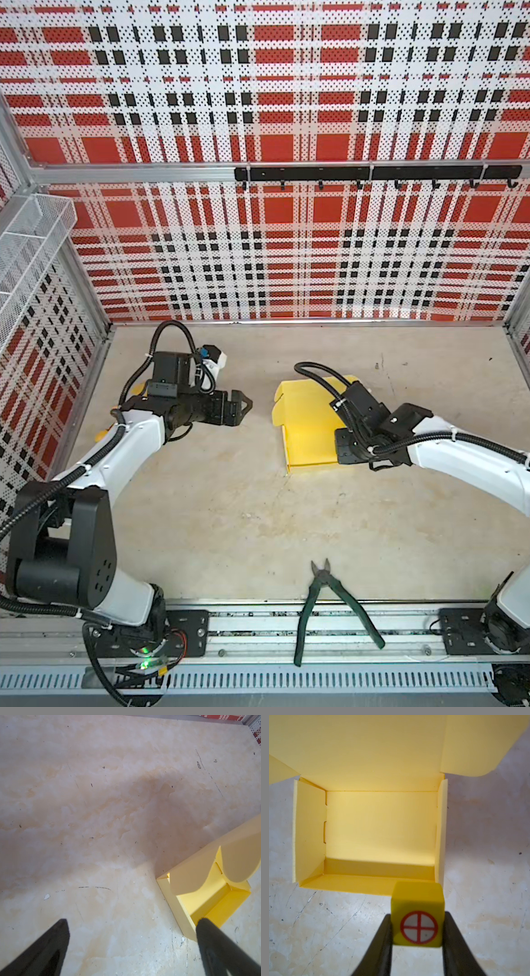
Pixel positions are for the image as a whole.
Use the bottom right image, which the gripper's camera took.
**Question:** How wide is the yellow cube at (416, 904), for grasping purposes? Measure in cm. Leave out the unit.
**Answer:** 2.9

**Question:** Q: distance between the yellow cube at (416, 904) and the paper box at (382, 826)? Measure in cm. Leave out the unit.
**Answer:** 12.3

**Question:** What's the depth to the yellow cube at (416, 904)? Measure in cm. Leave out the unit.
**Answer:** 8.2

